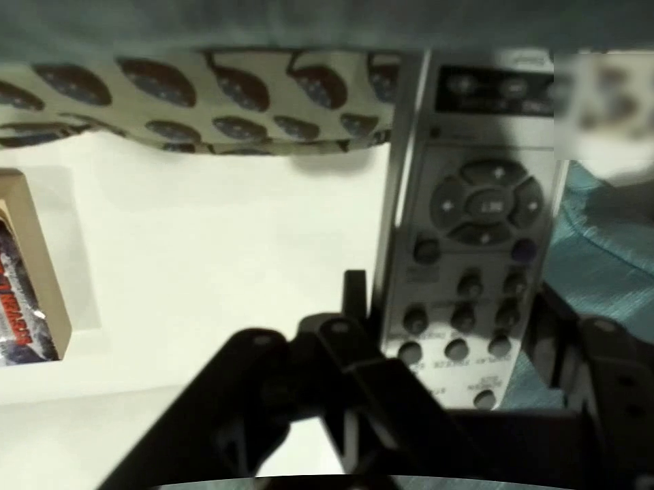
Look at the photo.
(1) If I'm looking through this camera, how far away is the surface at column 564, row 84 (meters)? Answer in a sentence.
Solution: The camera sees the surface at column 564, row 84 at a depth of 0.118 m.
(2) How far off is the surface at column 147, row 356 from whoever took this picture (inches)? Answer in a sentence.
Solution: The range from the camera to the surface at column 147, row 356 is 13.5 in.
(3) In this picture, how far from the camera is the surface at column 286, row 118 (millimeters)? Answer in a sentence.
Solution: The surface at column 286, row 118 has a depth from the camera of 154 mm.
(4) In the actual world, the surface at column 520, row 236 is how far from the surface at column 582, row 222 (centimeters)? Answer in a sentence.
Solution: The distance of the surface at column 520, row 236 from the surface at column 582, row 222 is about 19.0 cm.
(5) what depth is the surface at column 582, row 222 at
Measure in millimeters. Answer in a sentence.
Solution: The surface at column 582, row 222 lies at roughly 295 mm from the camera.
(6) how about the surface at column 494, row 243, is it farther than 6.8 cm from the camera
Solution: yes
